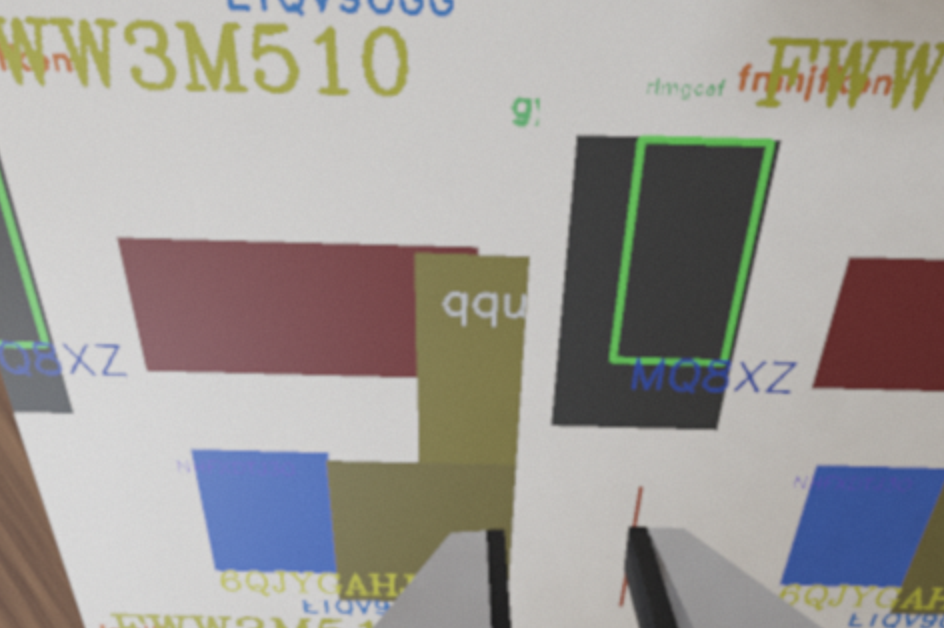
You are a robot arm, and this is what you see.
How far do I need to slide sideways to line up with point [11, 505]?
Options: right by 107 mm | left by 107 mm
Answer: left by 107 mm
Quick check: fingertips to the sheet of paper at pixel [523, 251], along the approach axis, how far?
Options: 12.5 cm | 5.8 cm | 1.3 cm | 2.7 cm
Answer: 5.8 cm
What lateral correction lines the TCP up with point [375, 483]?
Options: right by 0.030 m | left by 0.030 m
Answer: left by 0.030 m
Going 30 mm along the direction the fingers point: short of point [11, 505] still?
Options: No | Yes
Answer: Yes
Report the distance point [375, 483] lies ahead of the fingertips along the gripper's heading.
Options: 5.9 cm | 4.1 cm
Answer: 5.9 cm
